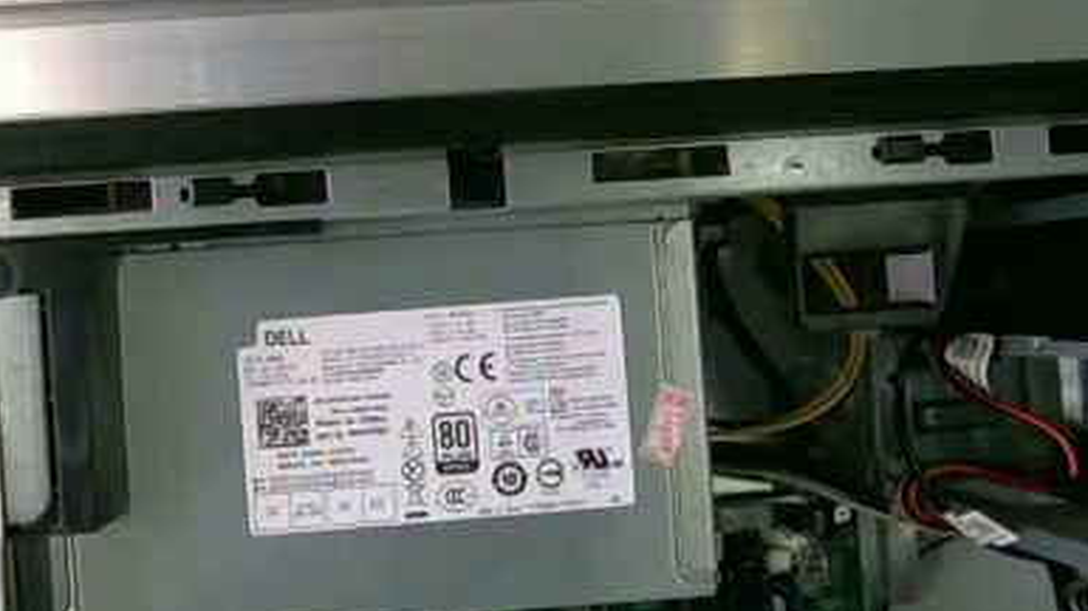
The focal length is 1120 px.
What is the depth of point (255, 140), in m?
0.213
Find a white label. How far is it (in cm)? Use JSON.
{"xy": [476, 408], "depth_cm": 22.4}
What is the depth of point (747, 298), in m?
0.379
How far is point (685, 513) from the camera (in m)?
0.224
